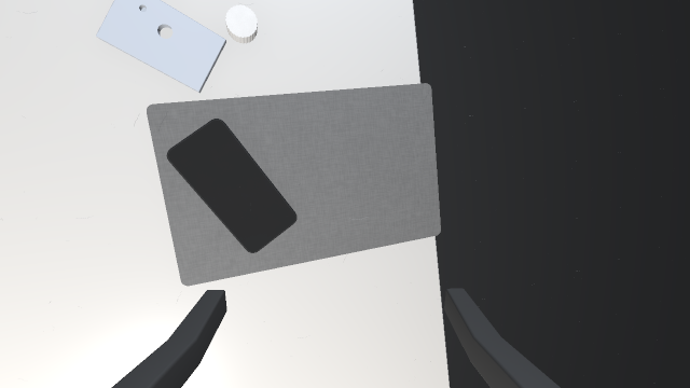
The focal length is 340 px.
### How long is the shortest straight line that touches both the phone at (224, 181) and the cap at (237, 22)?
9 centimeters.

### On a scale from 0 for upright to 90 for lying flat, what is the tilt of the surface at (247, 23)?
90°.

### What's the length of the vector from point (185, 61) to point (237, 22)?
7 centimeters.

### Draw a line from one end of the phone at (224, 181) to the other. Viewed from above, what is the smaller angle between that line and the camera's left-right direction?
54°.

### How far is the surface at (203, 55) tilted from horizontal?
0°.

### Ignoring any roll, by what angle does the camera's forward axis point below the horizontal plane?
73°.

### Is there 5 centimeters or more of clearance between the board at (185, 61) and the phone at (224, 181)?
Nope.

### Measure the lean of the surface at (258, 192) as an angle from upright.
90°.

